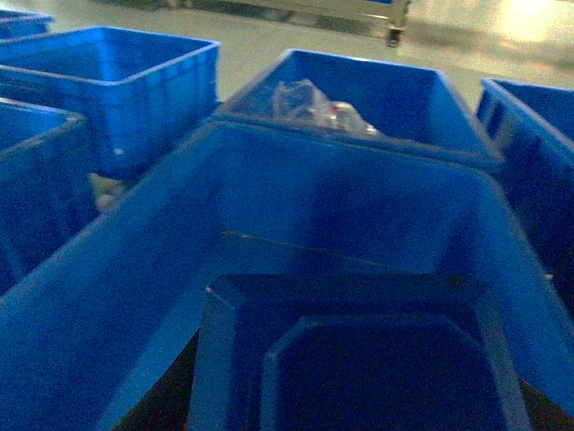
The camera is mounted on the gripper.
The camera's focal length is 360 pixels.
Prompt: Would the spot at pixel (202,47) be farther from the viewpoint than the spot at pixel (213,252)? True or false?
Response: True.

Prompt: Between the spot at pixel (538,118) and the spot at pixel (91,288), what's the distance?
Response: 60.7 centimetres.

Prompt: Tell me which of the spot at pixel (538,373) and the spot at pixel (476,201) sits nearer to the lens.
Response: The spot at pixel (538,373).

